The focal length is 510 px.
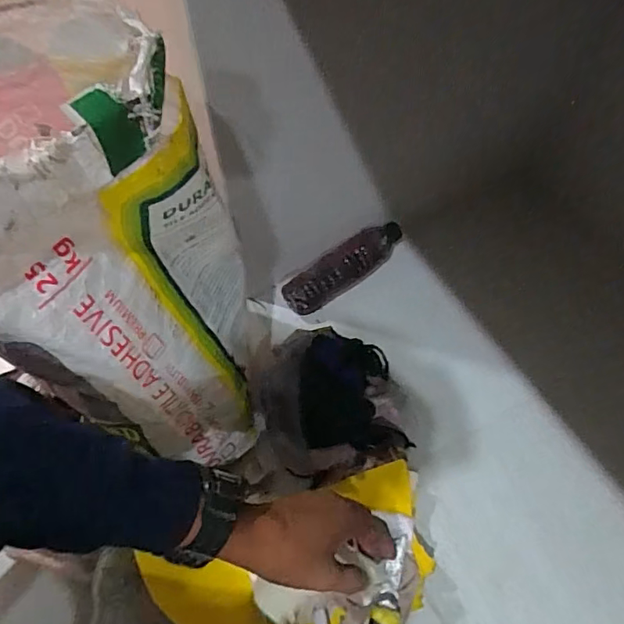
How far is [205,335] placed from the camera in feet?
1.787

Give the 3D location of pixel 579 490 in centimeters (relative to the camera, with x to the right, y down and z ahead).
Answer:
(33.2, 22.2, 63.8)

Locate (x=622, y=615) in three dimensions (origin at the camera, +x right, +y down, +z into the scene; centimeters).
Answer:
(34.2, 33.4, 56.6)

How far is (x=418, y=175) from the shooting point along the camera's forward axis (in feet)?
2.573

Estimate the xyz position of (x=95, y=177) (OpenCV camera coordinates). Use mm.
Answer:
(-143, -88, 338)

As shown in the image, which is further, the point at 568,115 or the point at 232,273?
the point at 568,115

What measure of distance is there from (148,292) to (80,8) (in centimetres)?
23.6

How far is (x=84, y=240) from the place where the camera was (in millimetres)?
392

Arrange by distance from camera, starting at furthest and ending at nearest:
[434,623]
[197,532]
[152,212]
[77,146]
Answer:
[434,623] > [152,212] > [197,532] > [77,146]

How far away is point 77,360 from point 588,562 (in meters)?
0.594

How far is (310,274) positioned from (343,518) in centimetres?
41.3

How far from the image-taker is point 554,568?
591 mm

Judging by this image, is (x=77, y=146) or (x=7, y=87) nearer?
(x=77, y=146)

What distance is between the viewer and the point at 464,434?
677 mm

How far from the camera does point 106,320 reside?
42.4 cm

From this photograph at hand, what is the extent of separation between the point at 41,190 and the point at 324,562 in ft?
1.093

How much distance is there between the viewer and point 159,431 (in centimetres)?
54.1

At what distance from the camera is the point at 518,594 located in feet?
1.900

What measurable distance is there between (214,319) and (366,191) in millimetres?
345

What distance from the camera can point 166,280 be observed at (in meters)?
0.490

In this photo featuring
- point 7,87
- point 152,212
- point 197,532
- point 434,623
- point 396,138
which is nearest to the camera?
point 197,532

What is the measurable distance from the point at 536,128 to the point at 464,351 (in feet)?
1.095

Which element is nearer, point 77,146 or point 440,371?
point 77,146
